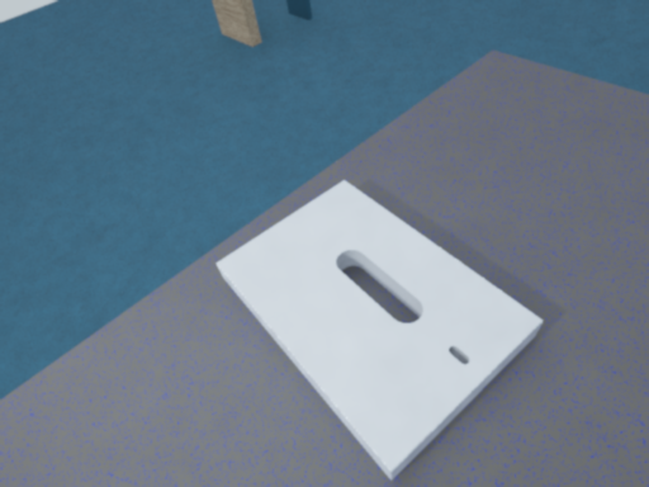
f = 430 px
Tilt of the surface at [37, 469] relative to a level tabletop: 0°
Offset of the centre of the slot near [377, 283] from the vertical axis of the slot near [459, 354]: 8 centimeters
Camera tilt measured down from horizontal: 49°
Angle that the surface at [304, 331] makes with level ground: 0°
